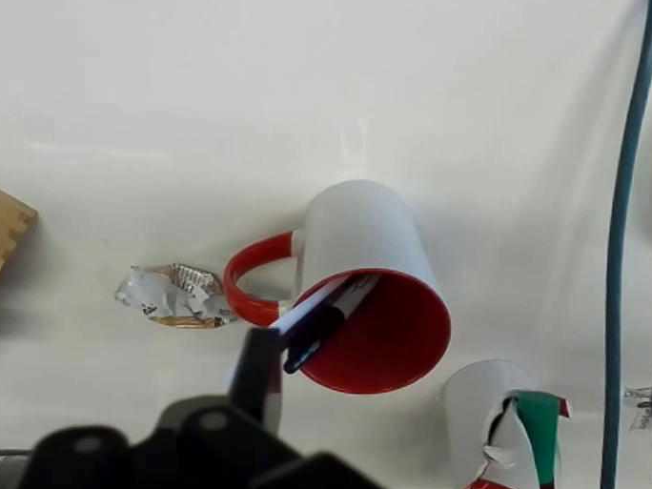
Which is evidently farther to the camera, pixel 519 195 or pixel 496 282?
pixel 496 282

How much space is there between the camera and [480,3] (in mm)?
390

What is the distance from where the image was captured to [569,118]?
426 mm

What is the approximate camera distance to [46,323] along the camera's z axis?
1.679 feet

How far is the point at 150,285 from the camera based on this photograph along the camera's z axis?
45.0cm

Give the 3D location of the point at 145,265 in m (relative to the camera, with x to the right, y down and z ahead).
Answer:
(-0.124, 0.015, 0.483)

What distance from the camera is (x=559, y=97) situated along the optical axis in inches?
16.52

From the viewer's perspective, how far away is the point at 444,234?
1.543ft

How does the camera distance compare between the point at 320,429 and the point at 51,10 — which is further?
the point at 320,429

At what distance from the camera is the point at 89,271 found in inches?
19.16

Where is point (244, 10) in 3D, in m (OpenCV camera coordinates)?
(-0.045, -0.129, 0.392)

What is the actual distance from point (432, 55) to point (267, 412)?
1.048 feet

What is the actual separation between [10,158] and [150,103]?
0.323ft

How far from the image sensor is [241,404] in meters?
0.124

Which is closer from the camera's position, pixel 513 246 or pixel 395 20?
pixel 395 20

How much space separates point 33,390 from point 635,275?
46.1 centimetres

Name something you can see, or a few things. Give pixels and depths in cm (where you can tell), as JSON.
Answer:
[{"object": "pale stick", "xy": [302, 309], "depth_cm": 36.8}, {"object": "cup", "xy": [362, 236], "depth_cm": 38.4}, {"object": "crumpled wrapper", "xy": [175, 296], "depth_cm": 46.4}, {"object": "cable", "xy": [623, 179]}, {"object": "bench", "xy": [147, 78], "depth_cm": 41.3}]

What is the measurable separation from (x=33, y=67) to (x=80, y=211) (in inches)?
3.74
